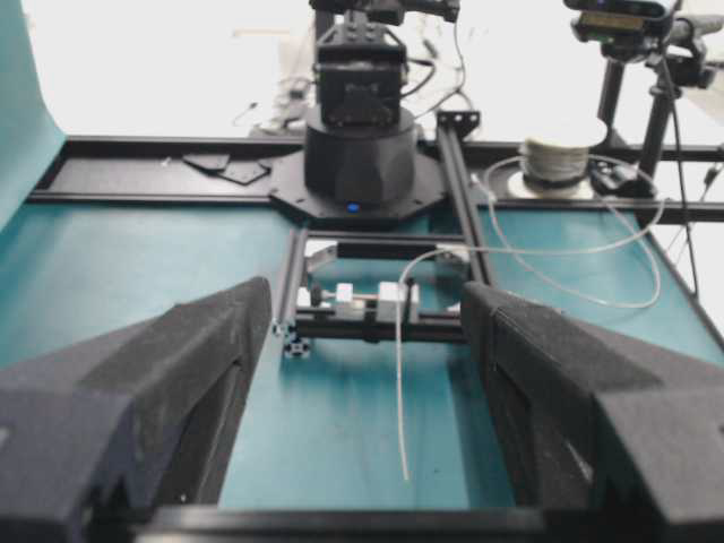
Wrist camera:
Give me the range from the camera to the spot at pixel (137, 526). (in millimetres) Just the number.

87

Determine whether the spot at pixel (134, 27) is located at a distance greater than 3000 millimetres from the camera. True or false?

False.

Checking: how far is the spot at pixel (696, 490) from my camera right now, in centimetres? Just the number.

8.8

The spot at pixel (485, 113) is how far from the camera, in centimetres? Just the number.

103.0

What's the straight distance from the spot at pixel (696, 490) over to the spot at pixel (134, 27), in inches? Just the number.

58.7

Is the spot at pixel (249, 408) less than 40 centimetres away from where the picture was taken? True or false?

False.

